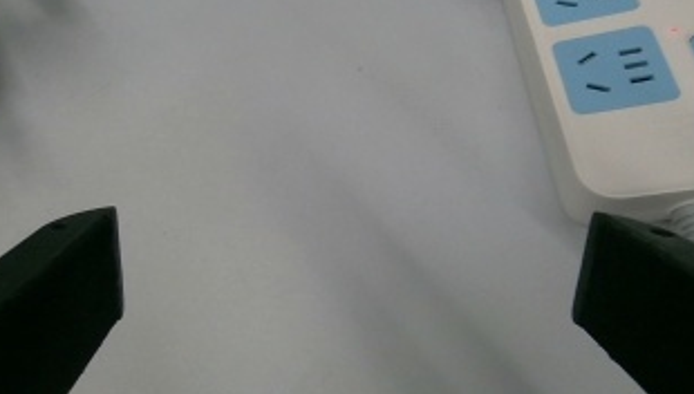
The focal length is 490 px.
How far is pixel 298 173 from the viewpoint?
227 mm

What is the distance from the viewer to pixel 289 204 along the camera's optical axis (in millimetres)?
221

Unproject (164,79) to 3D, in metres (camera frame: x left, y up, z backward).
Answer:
(0.105, 0.068, -0.270)

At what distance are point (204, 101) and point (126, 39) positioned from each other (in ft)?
0.281

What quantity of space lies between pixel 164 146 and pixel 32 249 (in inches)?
7.47

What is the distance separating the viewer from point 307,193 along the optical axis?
0.222 metres

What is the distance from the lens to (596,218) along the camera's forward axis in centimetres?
9.4

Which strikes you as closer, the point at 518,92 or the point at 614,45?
the point at 614,45

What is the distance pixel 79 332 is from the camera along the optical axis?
0.241ft

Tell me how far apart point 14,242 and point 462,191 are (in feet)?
0.761

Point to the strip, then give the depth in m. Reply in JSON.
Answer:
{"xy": [623, 63], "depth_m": 0.185}

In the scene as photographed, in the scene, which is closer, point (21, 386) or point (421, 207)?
point (21, 386)

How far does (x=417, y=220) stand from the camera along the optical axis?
20.6cm

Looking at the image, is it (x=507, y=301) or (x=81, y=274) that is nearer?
(x=81, y=274)

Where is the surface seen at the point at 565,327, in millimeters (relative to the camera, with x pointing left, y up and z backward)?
(-76, -46, -179)

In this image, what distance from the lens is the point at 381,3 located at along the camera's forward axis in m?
0.259

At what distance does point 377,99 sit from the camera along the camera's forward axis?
0.234m

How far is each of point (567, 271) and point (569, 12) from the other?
0.101 metres
